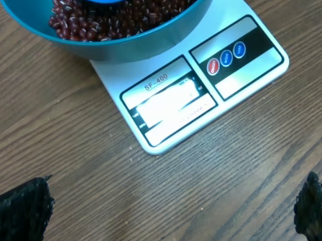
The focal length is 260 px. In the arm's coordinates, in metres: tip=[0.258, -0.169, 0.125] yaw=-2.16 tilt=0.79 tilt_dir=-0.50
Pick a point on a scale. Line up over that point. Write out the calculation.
Scale: pixel (178, 100)
Where the gripper would land: (190, 193)
Error right in the image ≈ -0.009 m
Error up in the image ≈ 0.076 m
Image right, in the arm's axes = (cos(yaw), sin(yaw)) = (cos(-2.16), sin(-2.16)) = (-0.556, -0.831)
Image up, in the arm's axes = (-sin(yaw), cos(yaw)) = (0.831, -0.556)
Move = error right · image right + error up · image up = -0.009 · (-0.556, -0.831) + 0.076 · (0.831, -0.556) = (0.068, -0.035) m
Target = tip + move = (0.258, -0.169) + (0.068, -0.035) = (0.326, -0.204) m
Distance to move = √(0.068² + (-0.035)²) = 0.076 m
Lined up before moving (within 0.02 m)? 0.076 ≥ 0.02, so no
